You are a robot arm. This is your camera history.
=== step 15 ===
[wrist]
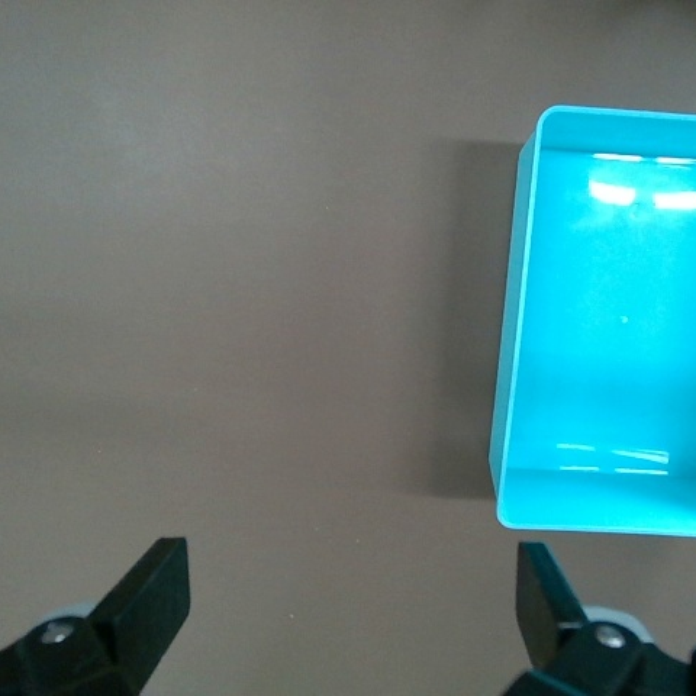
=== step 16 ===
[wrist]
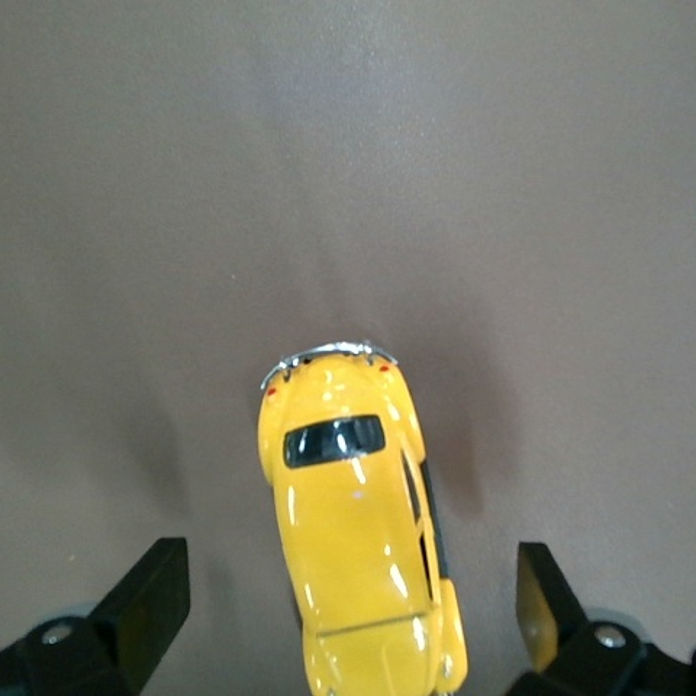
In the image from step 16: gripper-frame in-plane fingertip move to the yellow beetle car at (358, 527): right by 0.1 centimeters, up by 1.7 centimeters
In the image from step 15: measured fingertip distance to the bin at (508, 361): 30.9 centimeters
